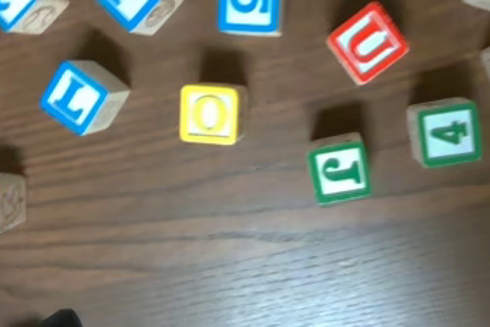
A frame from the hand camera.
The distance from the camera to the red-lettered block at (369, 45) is 23.4 cm.
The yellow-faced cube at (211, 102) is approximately 3.3 cm in width.
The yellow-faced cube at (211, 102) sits 24.7 cm from the camera.
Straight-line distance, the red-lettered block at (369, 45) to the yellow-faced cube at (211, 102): 8.6 cm.
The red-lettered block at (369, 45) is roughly 3.2 cm across.
